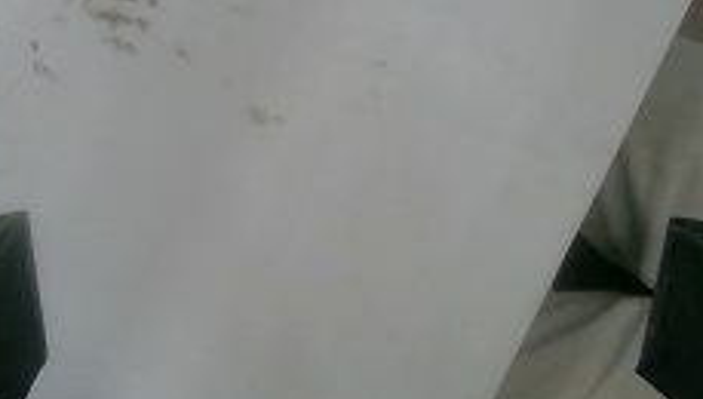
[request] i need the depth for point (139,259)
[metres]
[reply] Approx. 0.301 metres.
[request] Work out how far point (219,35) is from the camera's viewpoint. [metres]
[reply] Approx. 0.294 metres.
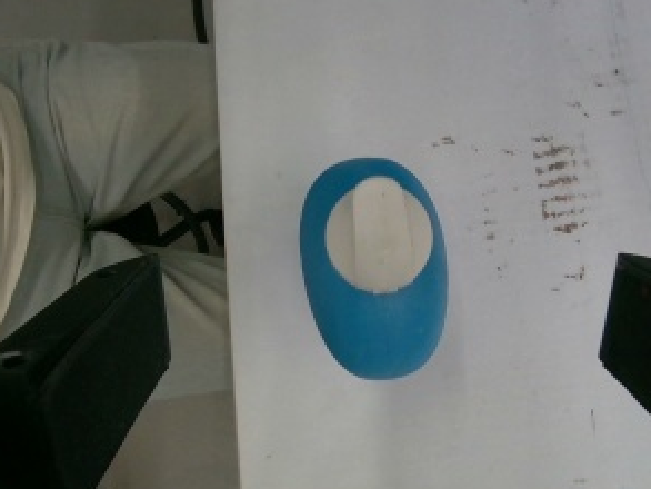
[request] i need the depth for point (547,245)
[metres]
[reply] Approx. 0.333 metres.
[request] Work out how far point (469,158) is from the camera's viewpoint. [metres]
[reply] Approx. 0.343 metres.
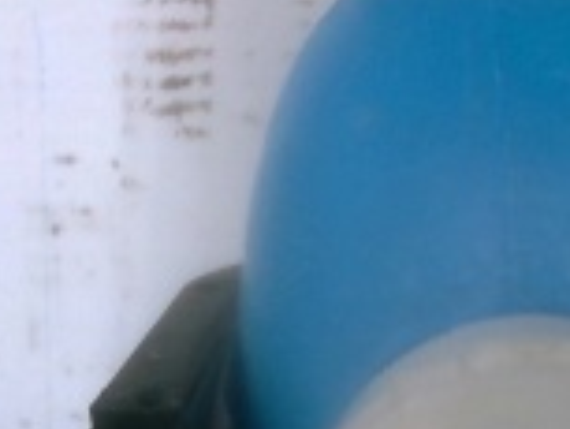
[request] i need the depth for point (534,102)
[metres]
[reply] Approx. 0.078 metres.
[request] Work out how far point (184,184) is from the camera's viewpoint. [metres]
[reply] Approx. 0.370 metres.
